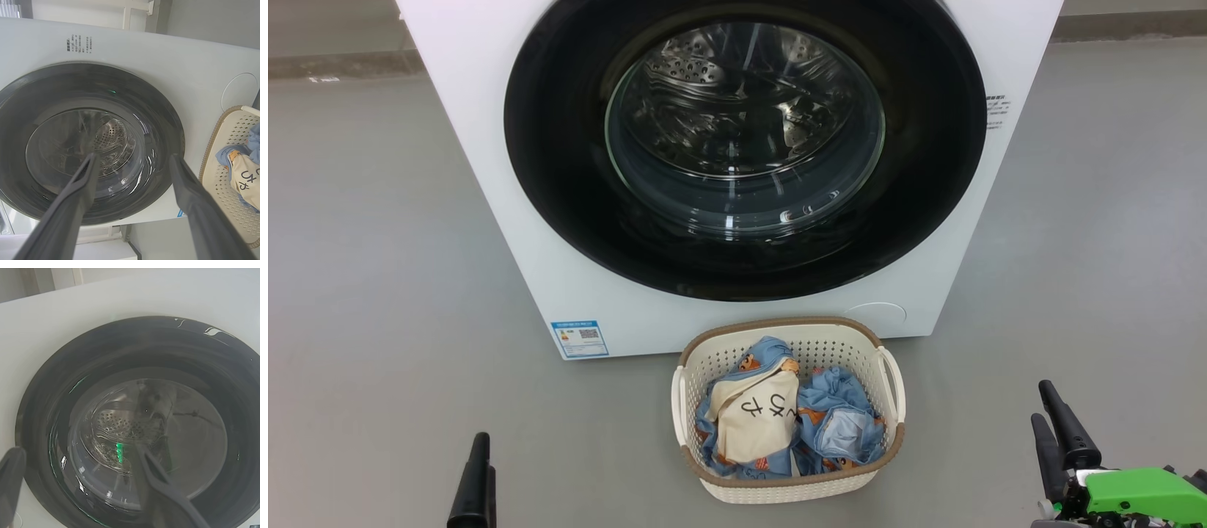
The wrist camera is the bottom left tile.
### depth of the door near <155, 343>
38.2 cm

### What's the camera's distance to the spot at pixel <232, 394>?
43.2 cm

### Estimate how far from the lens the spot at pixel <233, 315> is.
40.8 cm

